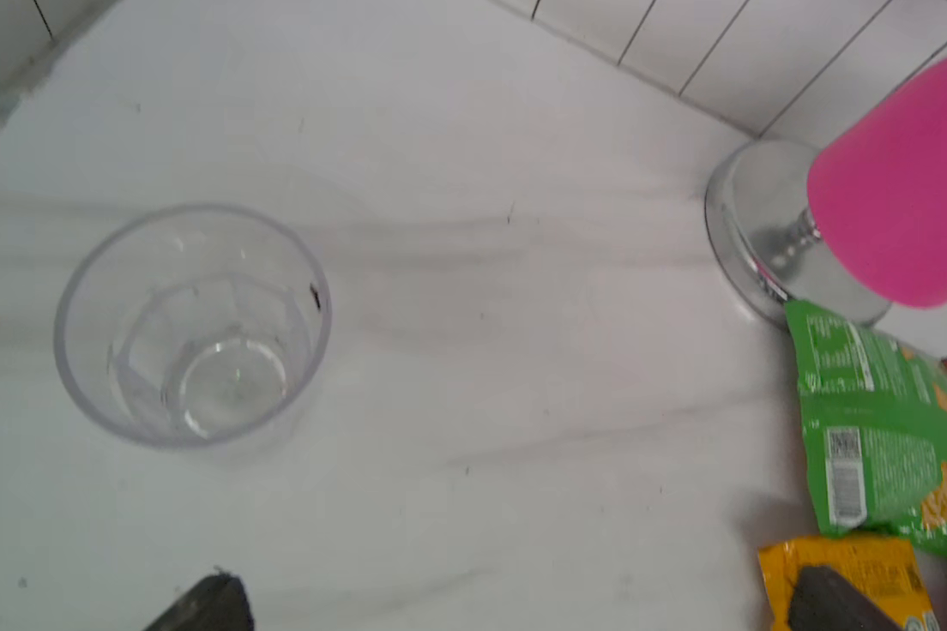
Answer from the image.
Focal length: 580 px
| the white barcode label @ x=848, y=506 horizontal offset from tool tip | Right 18.9 cm |
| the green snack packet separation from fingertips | 31.0 cm |
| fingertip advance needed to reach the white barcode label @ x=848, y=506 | 15.3 cm |
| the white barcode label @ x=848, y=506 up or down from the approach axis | Down |
